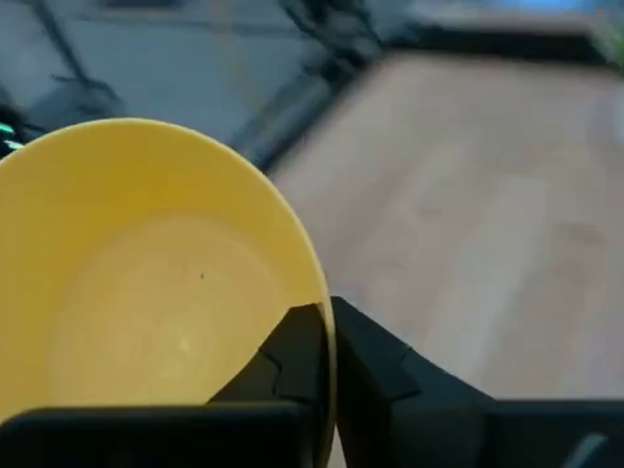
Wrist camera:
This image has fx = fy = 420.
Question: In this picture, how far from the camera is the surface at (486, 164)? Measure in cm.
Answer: 48.3

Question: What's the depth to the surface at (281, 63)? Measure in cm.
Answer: 256.1

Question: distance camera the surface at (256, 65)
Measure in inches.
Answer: 102.9

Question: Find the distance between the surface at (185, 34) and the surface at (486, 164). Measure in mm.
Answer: 3299

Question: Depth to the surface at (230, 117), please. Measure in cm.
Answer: 224.0

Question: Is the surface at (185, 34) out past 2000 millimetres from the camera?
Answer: Yes

